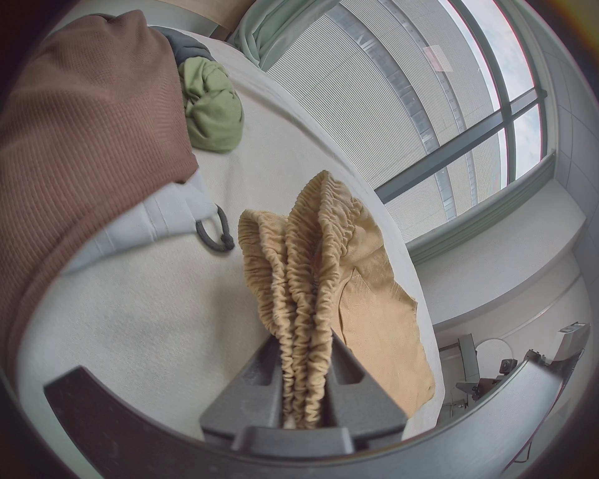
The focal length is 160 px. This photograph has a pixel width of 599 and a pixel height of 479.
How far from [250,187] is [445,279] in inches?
84.98

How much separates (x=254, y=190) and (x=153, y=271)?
0.11m

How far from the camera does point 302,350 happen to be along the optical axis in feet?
0.18

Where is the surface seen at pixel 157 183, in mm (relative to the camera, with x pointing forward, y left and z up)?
(62, 71, 28)

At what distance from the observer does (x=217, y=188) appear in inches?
4.49

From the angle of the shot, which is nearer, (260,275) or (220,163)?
(260,275)

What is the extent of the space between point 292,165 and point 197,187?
15.9cm

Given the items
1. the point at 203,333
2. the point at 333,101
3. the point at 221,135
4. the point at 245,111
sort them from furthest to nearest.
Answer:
the point at 333,101, the point at 245,111, the point at 221,135, the point at 203,333

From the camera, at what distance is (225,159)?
134 millimetres

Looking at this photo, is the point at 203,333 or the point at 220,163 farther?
the point at 220,163

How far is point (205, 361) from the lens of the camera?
59mm

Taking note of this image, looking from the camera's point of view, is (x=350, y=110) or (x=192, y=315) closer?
(x=192, y=315)

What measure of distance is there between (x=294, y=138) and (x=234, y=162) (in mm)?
211

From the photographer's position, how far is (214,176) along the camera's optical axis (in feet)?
0.38

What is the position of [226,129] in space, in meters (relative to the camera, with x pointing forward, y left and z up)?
(0.124, 0.067, 0.102)

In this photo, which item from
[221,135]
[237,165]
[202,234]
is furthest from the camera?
[237,165]

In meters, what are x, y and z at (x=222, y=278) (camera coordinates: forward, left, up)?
(0.088, 0.045, -0.023)

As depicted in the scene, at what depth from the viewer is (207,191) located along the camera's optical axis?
104mm

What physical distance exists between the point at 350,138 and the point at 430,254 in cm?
154.2

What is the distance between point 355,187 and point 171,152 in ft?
1.85

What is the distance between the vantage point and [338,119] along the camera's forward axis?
3.022 feet

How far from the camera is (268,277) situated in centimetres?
7.3

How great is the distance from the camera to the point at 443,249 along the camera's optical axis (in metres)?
1.46
